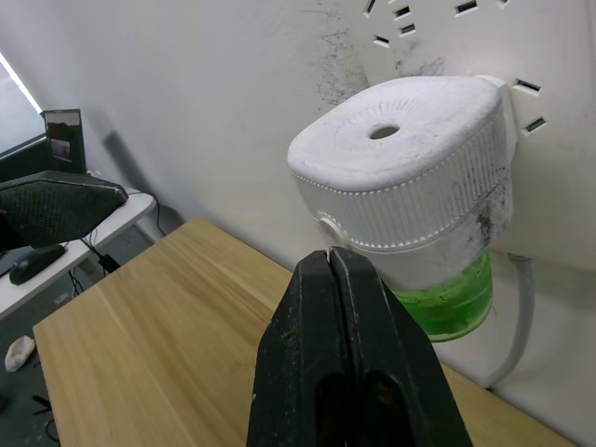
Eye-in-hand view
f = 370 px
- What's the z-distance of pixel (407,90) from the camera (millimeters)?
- I'd say 119 mm.
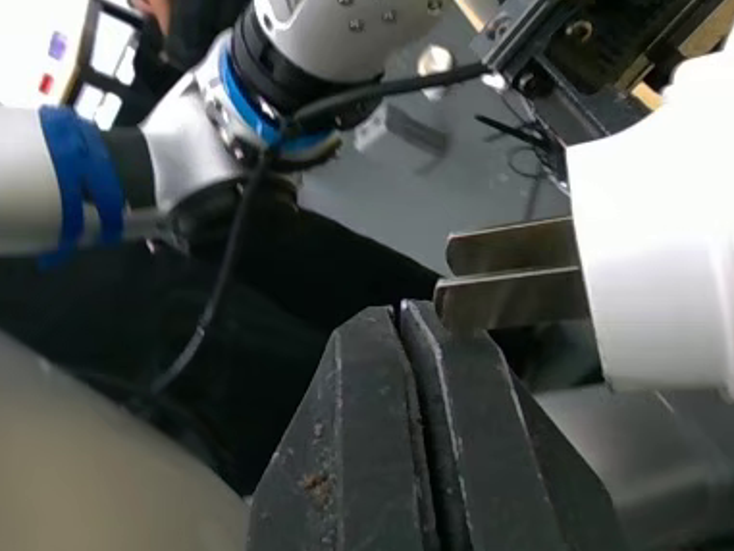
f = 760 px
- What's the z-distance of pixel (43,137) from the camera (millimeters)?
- I'd say 308 mm.
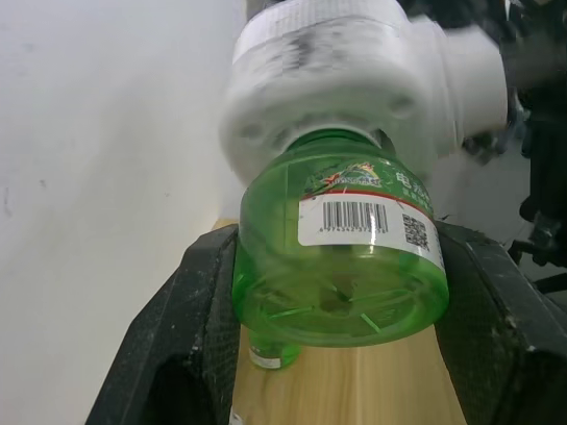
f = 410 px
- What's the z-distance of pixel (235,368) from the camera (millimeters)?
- I'd say 80 mm.
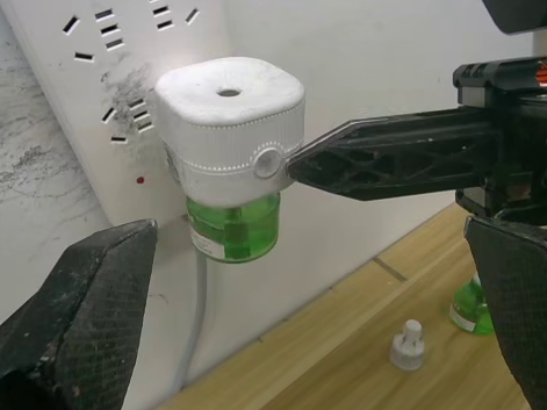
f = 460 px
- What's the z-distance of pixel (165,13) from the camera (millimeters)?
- I'd say 186 mm.
